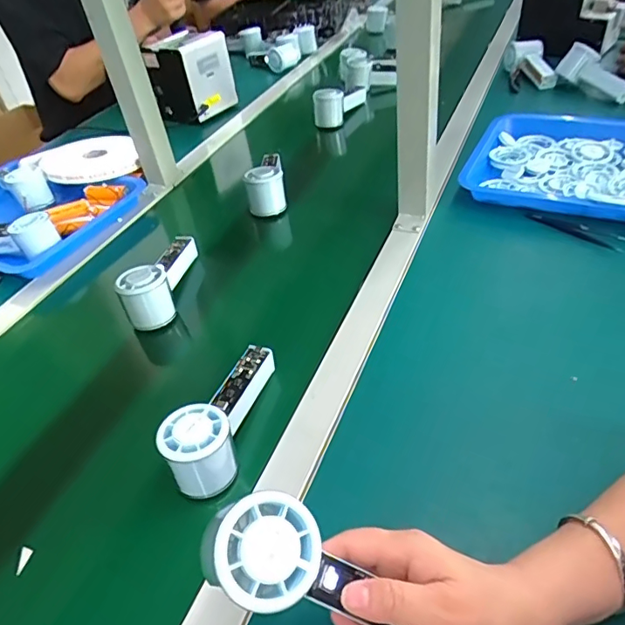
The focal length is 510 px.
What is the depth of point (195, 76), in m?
0.96
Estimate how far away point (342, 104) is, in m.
0.95
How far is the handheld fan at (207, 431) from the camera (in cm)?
45.5
